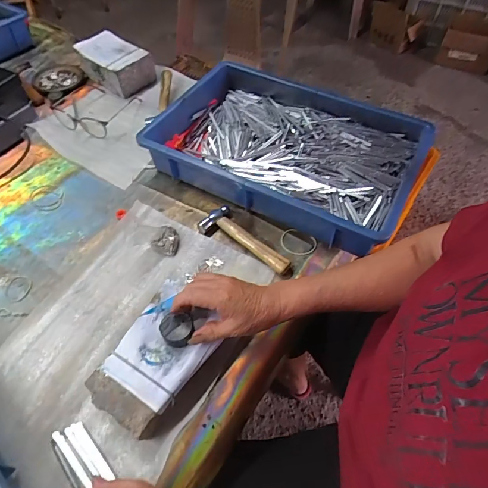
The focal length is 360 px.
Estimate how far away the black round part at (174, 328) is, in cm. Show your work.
Edge pixels: (181, 309), (181, 347)
Actual span ≈ 4.5 cm
Span in the image = 347 - 309 = 38 px
Depth = focal length · actual span / span in the image = 360 · 4.5 / 38 = 42.6 cm
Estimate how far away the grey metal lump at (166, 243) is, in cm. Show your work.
Edge pixels: (174, 228), (159, 253)
Actual span ≈ 4.6 cm
Span in the image = √((174 - 159)² + (253 - 228)²) = 29 px
Depth = focal length · actual span / span in the image = 360 · 4.6 / 29 = 57.1 cm
